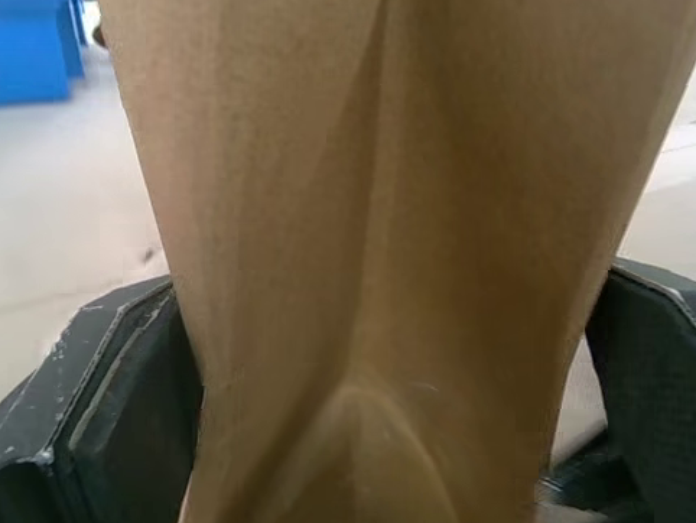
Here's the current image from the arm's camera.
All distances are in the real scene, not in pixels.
Distance (the point at 367,282, the point at 383,512):
0.05 m
the point at 383,512 vs the point at 692,285 farther:
the point at 383,512
camera range to the point at 467,149:
0.08 m
depth of the point at 524,422:
0.09 m
range the point at 524,422 to the point at 130,328:
0.06 m
